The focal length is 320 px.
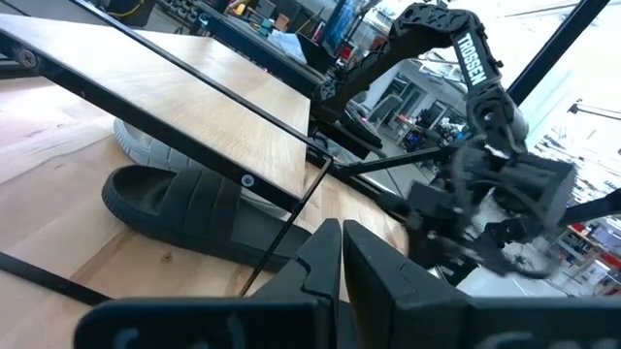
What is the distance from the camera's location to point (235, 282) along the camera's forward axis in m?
0.263

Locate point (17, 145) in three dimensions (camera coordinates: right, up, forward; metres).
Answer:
(-0.236, 0.025, 0.248)

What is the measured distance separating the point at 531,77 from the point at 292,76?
763 millimetres

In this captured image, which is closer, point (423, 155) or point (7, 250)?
point (7, 250)

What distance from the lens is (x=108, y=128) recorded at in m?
0.324

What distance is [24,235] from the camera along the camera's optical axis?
0.200m

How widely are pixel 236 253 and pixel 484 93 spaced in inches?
14.22

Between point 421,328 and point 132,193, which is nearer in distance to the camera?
point 421,328

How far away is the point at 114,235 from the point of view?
0.772ft

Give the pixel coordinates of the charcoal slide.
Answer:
(185, 203)

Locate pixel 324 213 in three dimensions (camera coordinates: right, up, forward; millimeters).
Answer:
(17, -56, 479)

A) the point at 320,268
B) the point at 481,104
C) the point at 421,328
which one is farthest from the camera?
the point at 481,104

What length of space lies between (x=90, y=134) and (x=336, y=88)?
1.567 ft

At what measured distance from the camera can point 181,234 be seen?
25.5 centimetres

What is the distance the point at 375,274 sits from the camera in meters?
0.068

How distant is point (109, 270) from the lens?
8.37 inches

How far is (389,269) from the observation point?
0.069 metres

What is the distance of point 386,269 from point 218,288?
214 mm
